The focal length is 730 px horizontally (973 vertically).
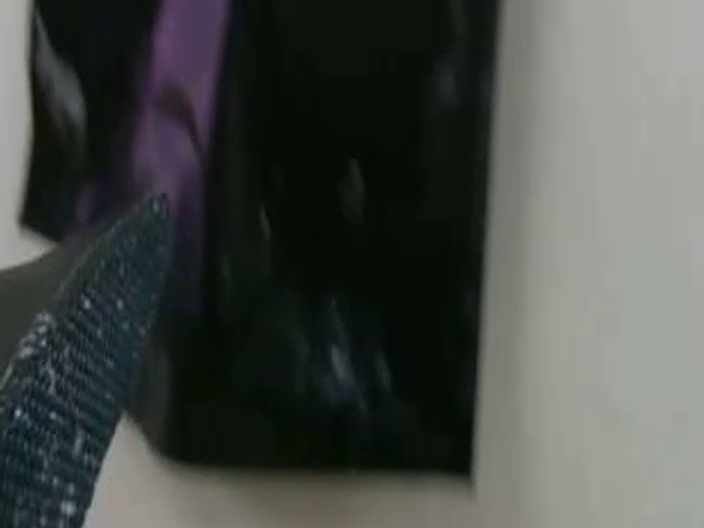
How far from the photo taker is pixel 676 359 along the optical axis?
0.461 meters

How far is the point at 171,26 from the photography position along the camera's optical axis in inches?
15.92

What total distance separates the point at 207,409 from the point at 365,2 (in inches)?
7.97

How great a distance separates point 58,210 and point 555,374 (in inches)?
13.28

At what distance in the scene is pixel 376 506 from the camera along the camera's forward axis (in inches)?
21.94

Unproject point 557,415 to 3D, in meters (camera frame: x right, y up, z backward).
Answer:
(0.140, -0.077, -0.497)

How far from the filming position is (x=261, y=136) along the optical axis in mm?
389

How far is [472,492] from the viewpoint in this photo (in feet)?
1.732

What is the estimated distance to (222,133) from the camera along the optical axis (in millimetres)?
389

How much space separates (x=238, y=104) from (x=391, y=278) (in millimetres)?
111

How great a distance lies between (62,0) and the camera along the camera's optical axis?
0.446 m

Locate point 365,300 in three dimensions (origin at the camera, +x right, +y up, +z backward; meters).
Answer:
(0.009, -0.015, -0.420)

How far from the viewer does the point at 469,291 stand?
426mm

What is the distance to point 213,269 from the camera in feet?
1.353

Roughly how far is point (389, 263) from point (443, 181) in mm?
46

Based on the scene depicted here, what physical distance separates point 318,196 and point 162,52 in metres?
0.107

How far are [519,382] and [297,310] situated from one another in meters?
0.172

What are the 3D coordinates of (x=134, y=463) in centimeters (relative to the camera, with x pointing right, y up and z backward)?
(-17.8, -12.3, -63.9)
